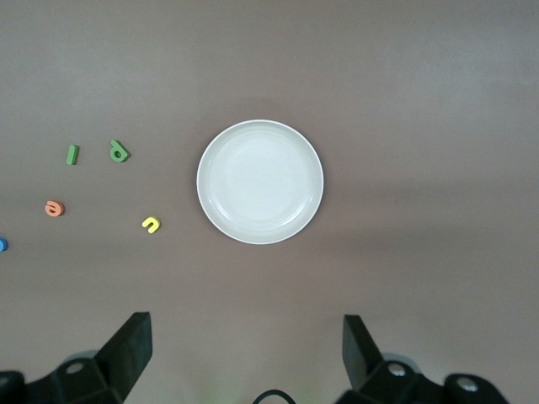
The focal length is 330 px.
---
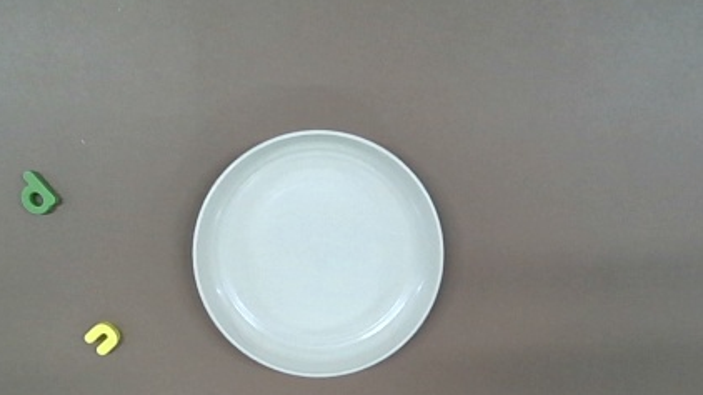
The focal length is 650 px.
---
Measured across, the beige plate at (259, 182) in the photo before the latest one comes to twenty centimetres.
